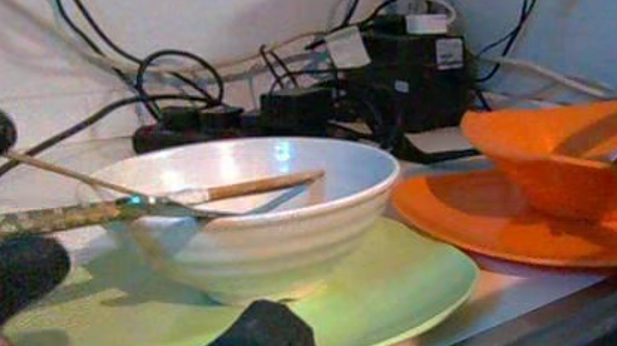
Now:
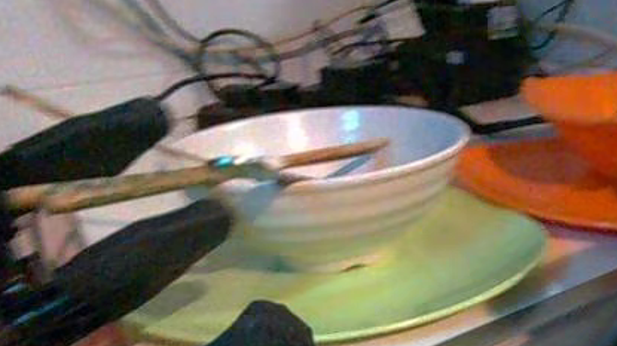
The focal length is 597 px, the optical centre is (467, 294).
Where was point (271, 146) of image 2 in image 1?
[201, 175]
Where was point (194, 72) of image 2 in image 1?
[133, 91]
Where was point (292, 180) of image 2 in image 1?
[213, 216]
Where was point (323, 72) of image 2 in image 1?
[265, 97]
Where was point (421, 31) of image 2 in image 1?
[367, 60]
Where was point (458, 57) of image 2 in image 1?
[404, 86]
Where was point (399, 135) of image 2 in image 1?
[331, 168]
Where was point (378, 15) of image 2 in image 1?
[325, 42]
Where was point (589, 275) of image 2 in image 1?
[519, 310]
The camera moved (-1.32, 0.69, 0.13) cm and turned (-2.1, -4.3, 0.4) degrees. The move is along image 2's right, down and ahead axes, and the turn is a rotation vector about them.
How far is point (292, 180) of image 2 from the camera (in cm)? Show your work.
Match in image 1: (213, 216)
Lens distortion: small
With the camera's turn undone = (213, 216) rotated by (2.1, 4.3, -0.4) degrees = (263, 198)
Disparity in x = 263 - 292 = -29 px
Pixels from centre = 263 - 467 = -204 px
Depth = (focal length * move right - pixels from centre * move ahead) / disparity = (597 * (-1.32) - (-204) * 0.13) / (-29) = (-788.04 - (-26.52)) / (-29) = -761.52 / (-29) = 26.3 cm
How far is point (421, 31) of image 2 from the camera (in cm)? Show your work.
Match in image 1: (367, 60)
Lens distortion: small
With the camera's turn undone = (367, 60) rotated by (2.1, 4.3, -0.4) degrees = (410, 37)
Disparity in x = 410 - 421 = -11 px
Pixels from centre = 410 - 467 = -57 px
Depth = (focal length * move right - pixels from centre * move ahead) / disparity = (597 * (-1.32) - (-57) * 0.13) / (-11) = (-788.04 - (-7.41)) / (-11) = -780.63 / (-11) = 71.0 cm
